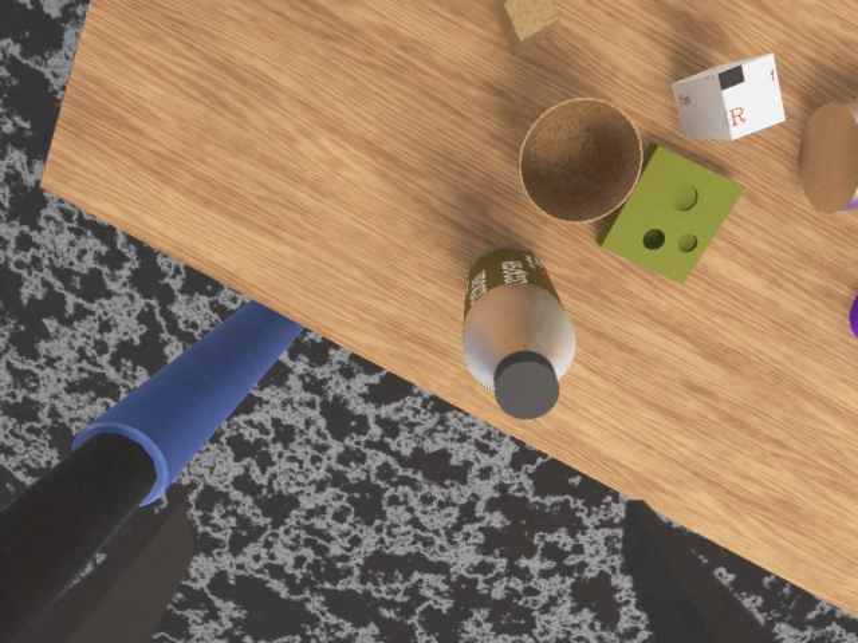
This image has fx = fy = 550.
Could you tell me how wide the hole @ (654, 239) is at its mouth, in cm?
1.5

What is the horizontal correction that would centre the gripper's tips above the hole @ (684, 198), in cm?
16.4

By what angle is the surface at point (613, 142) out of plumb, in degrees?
12

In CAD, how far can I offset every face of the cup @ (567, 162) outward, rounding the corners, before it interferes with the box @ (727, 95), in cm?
4.5

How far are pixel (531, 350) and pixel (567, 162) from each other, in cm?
18.3

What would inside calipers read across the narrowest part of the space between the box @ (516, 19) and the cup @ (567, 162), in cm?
4.0

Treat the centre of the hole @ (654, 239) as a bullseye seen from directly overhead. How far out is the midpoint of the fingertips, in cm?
14.2

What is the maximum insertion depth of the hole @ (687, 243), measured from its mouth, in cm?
0.5

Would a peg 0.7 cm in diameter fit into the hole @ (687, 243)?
Yep.

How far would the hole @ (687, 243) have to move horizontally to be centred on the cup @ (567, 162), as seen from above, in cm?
10.5

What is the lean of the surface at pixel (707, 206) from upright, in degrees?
90

